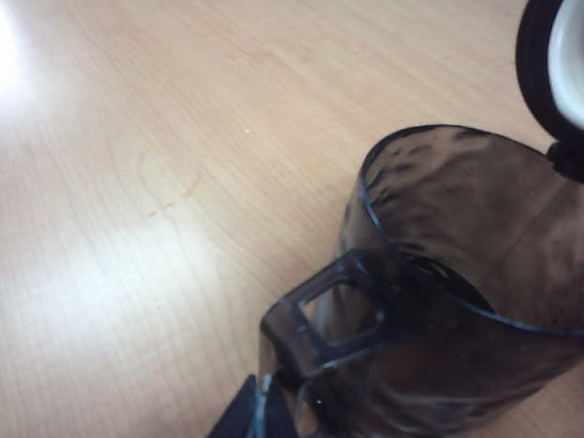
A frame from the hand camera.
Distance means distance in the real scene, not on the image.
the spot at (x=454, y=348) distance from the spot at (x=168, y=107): 25 centimeters
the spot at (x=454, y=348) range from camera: 10 centimeters
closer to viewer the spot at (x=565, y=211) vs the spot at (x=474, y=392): the spot at (x=474, y=392)
